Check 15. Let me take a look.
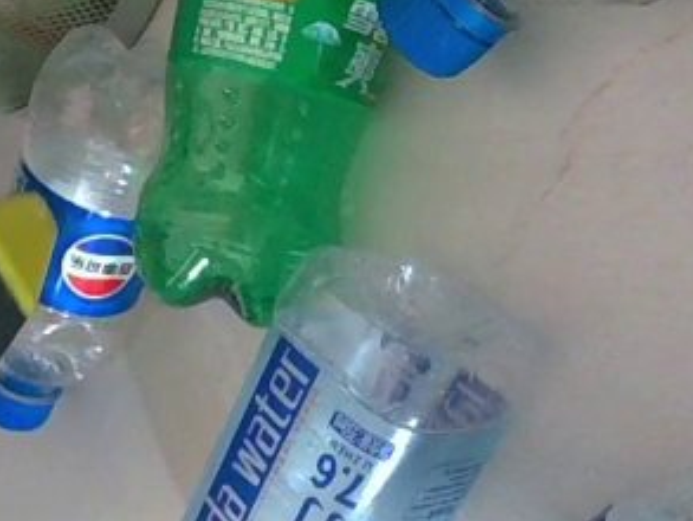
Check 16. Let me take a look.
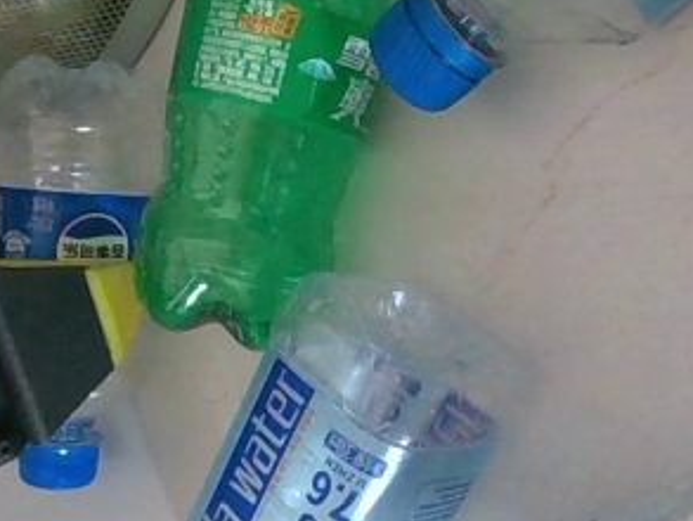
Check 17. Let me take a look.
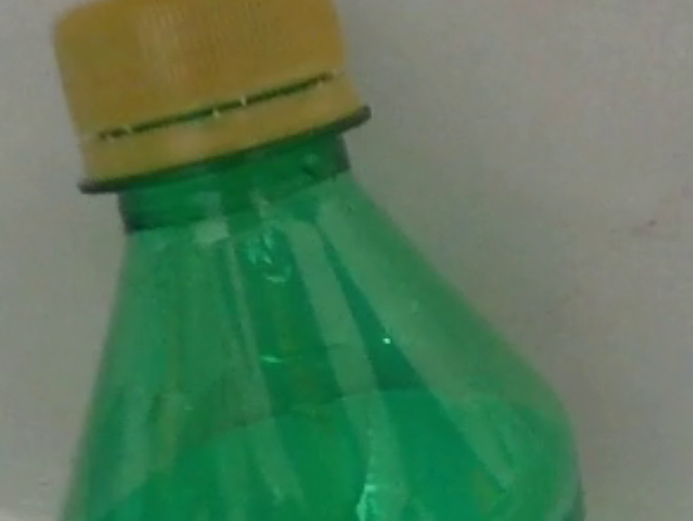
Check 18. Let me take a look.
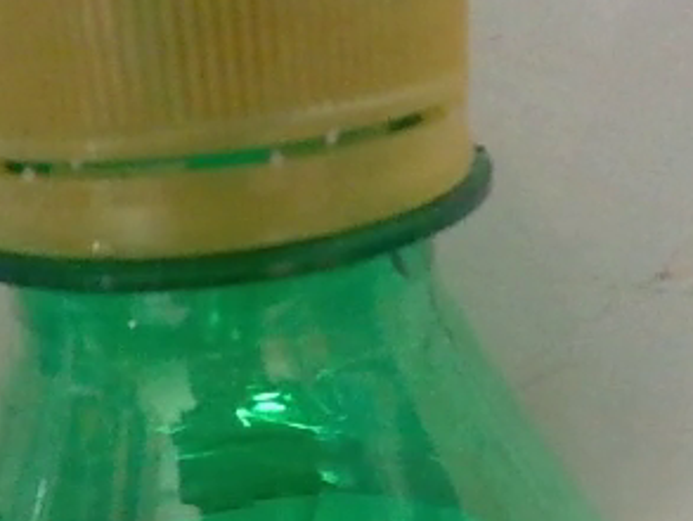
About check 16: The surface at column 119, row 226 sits 12 inches from the camera.
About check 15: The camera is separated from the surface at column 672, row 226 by 9 inches.
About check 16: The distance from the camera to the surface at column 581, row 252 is 10 inches.
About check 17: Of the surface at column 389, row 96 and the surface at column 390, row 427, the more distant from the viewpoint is the surface at column 389, row 96.
